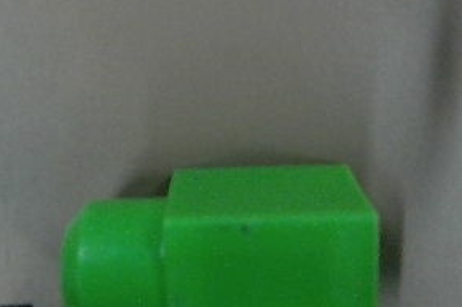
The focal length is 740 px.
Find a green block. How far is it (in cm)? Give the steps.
Pixel: (247, 271)
Edges: (66, 299), (375, 299)
Span in pixels = 375 - 66 = 309 px
Actual span: about 5.7 cm
Depth = focal length * actual span / span in pixels = 740 * 5.7 / 309 = 13.7 cm
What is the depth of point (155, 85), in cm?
16.0
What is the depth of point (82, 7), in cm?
15.8
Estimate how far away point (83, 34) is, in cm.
15.9
